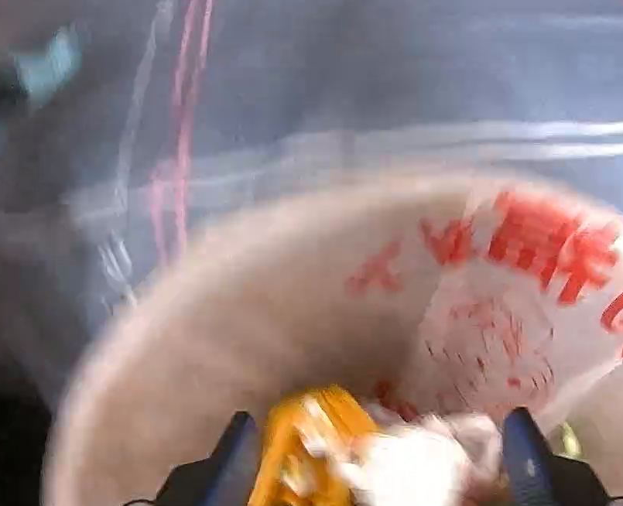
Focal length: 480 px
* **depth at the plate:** no plate in this image
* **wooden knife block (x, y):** wooden knife block not found
